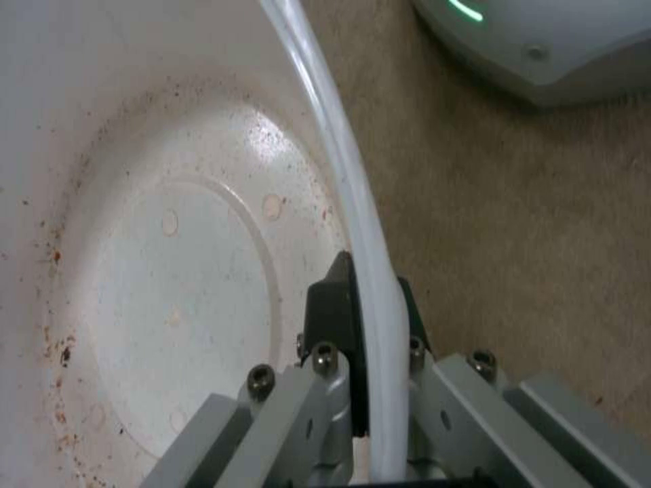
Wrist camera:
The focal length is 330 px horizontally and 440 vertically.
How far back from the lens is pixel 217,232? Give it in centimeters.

Roughly 18.3 centimeters

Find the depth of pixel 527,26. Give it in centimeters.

Roughly 41.3 centimeters

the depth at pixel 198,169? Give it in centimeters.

Roughly 18.7 centimeters

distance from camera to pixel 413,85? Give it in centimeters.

Roughly 66.5 centimeters

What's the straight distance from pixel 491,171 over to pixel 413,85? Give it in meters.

Roughly 0.199 meters

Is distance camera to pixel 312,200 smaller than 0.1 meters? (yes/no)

No

